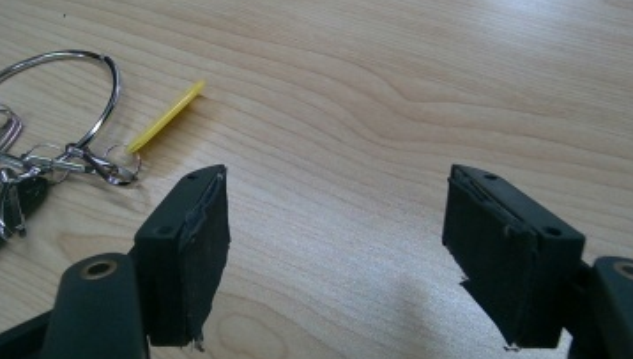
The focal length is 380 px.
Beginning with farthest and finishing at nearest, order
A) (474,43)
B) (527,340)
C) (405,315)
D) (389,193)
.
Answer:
(474,43)
(389,193)
(405,315)
(527,340)

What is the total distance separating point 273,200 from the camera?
0.503ft

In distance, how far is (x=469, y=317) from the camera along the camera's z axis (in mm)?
128

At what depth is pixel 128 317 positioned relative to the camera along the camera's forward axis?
2.15 inches

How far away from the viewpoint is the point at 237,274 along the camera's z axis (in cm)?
13.8

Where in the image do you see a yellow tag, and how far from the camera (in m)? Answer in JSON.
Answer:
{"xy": [167, 115], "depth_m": 0.160}

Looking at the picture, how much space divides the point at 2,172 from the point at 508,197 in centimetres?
18.3

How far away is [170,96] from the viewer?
0.185 m

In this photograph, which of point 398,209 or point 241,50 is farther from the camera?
point 241,50

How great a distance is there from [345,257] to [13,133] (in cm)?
16.7

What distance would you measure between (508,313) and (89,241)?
0.145 m

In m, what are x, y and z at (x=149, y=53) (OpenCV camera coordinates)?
(-0.090, -0.068, 0.202)

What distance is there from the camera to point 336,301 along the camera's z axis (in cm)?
13.2

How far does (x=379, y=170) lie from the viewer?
0.519 feet

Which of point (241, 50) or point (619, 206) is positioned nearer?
point (619, 206)

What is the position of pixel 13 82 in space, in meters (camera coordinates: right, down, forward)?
(-0.162, -0.052, 0.196)

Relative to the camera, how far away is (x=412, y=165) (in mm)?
159
